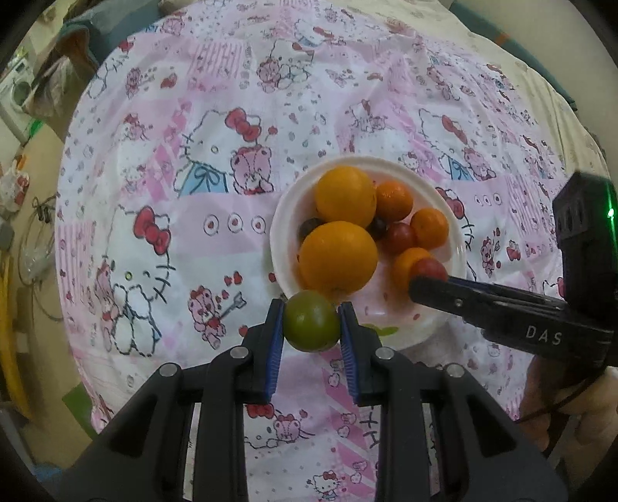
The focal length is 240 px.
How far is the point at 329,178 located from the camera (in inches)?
7.72

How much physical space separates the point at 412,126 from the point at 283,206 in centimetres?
23.7

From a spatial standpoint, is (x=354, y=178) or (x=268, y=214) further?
(x=268, y=214)

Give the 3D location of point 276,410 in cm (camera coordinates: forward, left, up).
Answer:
(16.7, 2.9, -13.8)

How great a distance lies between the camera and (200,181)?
0.689 ft

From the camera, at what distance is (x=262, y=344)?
84 mm

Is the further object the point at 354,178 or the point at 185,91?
the point at 185,91

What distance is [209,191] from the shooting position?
0.209 m

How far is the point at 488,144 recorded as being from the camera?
287 millimetres

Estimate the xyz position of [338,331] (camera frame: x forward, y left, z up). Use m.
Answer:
(0.109, -0.014, -0.040)

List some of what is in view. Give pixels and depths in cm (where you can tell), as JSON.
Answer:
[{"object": "white bowl", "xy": [280, 216], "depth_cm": 21.0}, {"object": "green round fruit", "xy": [311, 326], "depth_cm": 10.2}, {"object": "small red tomato", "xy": [400, 236], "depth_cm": 21.6}, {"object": "white washing machine", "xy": [17, 93]}]

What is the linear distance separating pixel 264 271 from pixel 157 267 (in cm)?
9.6

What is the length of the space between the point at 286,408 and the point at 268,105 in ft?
1.089

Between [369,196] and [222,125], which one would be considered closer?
[369,196]

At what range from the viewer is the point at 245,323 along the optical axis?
0.617 feet

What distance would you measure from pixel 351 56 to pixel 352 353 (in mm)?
459

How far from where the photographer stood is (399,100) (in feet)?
1.017

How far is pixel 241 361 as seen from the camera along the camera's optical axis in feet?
0.241
